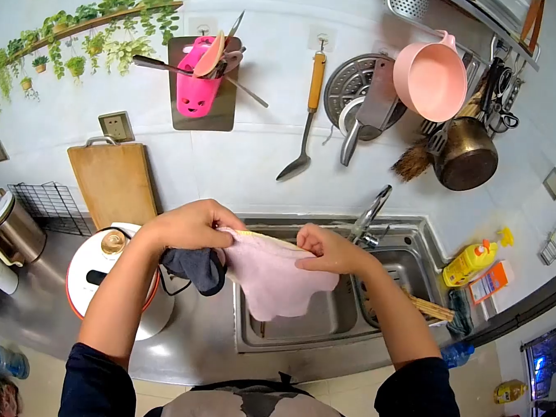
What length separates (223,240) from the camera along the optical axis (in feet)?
1.070

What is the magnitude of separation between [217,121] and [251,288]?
15.01 inches

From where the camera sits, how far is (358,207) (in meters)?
0.856

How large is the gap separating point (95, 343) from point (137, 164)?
1.511 feet

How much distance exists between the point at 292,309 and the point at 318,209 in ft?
1.305

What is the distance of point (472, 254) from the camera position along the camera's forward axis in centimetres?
68.4

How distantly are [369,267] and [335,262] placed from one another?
0.189 feet

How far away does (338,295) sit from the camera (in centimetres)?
88.6

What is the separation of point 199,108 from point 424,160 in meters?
0.581

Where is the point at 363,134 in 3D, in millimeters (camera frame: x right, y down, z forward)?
(202, -176, 562)

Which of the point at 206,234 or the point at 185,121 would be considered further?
the point at 185,121

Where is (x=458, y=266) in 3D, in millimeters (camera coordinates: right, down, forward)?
(665, 203, 744)

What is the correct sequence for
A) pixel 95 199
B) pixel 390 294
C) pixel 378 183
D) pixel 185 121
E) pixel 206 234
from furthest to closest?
pixel 378 183 → pixel 95 199 → pixel 185 121 → pixel 390 294 → pixel 206 234

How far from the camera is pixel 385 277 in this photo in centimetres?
37.7

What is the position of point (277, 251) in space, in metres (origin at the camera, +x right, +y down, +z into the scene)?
(0.000, 0.066, 0.389)

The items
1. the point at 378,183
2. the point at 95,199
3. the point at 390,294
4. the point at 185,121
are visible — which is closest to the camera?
the point at 390,294

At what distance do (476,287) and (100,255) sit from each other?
1266mm

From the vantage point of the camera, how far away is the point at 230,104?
21.04 inches

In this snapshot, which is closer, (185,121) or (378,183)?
(185,121)

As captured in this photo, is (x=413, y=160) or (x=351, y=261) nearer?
(x=351, y=261)

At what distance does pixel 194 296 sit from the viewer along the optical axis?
2.437 ft

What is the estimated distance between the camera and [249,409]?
0.254 meters

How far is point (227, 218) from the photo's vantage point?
13.39 inches
